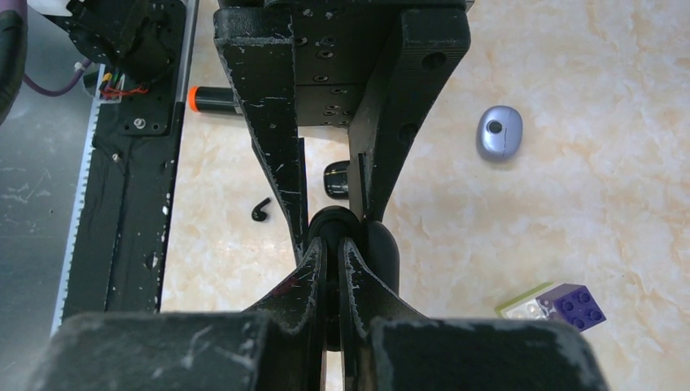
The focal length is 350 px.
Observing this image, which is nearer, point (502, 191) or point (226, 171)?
point (502, 191)

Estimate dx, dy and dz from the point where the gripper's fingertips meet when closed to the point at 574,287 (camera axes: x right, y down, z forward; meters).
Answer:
(0.207, 0.058, 0.159)

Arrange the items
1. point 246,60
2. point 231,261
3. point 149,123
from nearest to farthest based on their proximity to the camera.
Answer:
point 246,60
point 231,261
point 149,123

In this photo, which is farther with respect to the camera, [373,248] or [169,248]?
[169,248]

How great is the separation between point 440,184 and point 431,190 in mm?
12

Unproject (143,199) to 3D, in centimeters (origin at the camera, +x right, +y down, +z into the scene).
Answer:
(-25.5, 0.1, 44.2)

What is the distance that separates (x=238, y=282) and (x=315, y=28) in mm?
359

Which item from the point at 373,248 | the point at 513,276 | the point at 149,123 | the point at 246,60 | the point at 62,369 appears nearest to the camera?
the point at 62,369

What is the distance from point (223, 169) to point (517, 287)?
1.214ft

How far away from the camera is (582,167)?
39.7 cm

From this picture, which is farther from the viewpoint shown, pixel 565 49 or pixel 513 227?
pixel 565 49

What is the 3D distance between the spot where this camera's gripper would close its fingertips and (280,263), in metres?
0.277

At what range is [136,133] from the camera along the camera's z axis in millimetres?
451

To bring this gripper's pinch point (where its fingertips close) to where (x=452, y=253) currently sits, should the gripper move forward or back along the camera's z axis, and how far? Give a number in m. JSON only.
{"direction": "forward", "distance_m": 0.244}

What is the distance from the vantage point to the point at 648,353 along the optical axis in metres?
0.355

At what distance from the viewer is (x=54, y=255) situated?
43.6cm

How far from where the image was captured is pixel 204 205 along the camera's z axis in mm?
434

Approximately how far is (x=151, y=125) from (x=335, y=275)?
424 mm

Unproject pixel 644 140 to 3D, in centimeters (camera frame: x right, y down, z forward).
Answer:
(34.0, -6.5, 39.6)

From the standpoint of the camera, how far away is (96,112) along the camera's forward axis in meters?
0.470

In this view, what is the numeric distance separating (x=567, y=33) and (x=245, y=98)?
47.4 cm

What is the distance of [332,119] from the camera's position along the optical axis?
0.179 metres

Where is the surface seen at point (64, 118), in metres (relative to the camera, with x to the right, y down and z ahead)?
(-0.382, -0.108, 0.473)

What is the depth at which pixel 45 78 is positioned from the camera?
19.27 inches

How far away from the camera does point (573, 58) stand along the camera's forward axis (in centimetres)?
42.3

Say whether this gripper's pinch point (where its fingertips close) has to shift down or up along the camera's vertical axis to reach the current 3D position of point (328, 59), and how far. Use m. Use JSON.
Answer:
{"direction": "up", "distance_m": 0.070}

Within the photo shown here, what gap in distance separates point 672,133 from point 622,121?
0.175 ft
